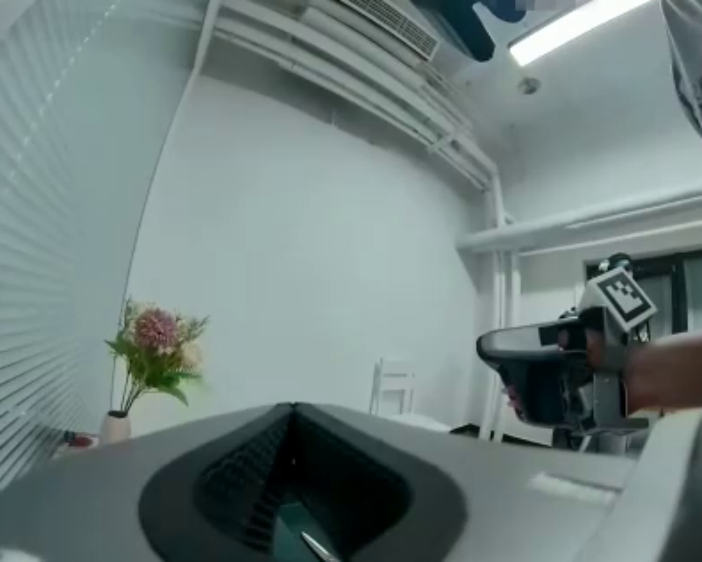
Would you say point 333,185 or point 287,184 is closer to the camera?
point 287,184

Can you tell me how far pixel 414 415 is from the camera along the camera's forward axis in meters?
2.066

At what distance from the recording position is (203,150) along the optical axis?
51.14 inches

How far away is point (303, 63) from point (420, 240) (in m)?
1.711

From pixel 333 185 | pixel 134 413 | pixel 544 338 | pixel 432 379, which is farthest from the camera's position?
pixel 432 379

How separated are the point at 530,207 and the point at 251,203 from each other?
2.684 metres

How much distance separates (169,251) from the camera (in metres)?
1.154

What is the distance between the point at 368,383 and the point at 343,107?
7.321ft

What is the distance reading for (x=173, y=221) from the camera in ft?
3.843

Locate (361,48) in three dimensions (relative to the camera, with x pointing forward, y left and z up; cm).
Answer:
(142.7, -13.0, 149.1)

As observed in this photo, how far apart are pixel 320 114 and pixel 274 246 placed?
45.71 inches

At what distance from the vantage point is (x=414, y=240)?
94.20 inches

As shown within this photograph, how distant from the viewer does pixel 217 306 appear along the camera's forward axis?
1310 mm

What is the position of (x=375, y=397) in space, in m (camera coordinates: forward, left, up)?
(1.968, -0.205, -0.878)

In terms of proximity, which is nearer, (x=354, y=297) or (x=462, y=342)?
(x=354, y=297)

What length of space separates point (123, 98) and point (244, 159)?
1.123 metres

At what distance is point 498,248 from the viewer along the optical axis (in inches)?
103.10

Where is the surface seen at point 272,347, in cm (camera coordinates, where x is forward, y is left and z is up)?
(150.8, 45.2, -39.8)

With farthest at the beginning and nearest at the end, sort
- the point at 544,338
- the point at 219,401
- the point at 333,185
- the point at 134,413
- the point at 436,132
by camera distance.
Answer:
the point at 436,132 → the point at 333,185 → the point at 219,401 → the point at 134,413 → the point at 544,338

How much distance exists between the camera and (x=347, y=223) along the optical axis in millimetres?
1930

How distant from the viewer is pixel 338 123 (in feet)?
6.484

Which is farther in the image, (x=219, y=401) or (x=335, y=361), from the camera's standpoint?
(x=335, y=361)

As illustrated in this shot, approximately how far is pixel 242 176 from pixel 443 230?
2019mm
